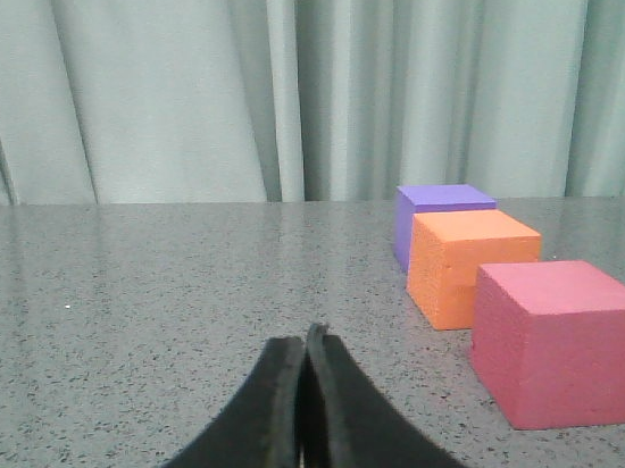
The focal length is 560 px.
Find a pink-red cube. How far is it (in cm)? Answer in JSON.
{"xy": [565, 336], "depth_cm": 24.1}
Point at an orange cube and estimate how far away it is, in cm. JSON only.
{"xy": [464, 240], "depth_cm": 33.2}
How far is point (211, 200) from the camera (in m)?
0.653
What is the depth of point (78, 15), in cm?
59.4
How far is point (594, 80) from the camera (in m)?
0.635
